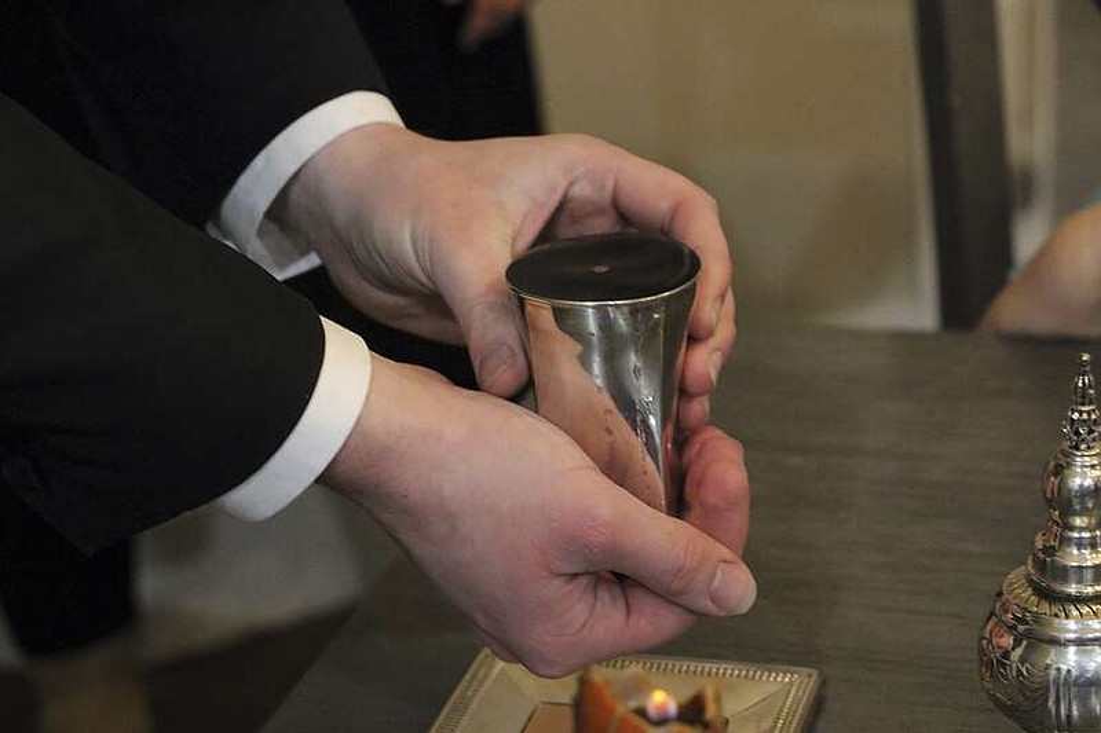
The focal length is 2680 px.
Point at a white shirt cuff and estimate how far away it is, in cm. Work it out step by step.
Position in the image: (310, 431)
Endpoints: (252, 520), (365, 344)
Size in the image = sqrt((365 - 252)**2 + (520 - 344)**2) = 209 px
Physical size ~ 6.8 cm
Depth = focal length * physical size / size in the image = 2680 * 6.8 / 209 = 87.2 cm
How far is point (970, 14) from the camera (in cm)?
128.6
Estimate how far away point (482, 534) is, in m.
0.865
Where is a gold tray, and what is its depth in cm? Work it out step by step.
Position in the image: (680, 677)
Endpoints: (449, 699), (818, 691)
Size in the image = sqrt((818 - 449)**2 + (699 - 691)**2) = 369 px
Physical size ~ 12.0 cm
Depth = focal length * physical size / size in the image = 2680 * 12.0 / 369 = 87.2 cm
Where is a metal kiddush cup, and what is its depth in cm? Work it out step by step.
Position in the image: (613, 351)
Endpoints: (588, 238), (651, 505)
Size in the image = sqrt((651 - 588)**2 + (505 - 238)**2) = 274 px
Physical size ~ 8.6 cm
Depth = focal length * physical size / size in the image = 2680 * 8.6 / 274 = 84.1 cm
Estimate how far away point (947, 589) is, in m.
0.920
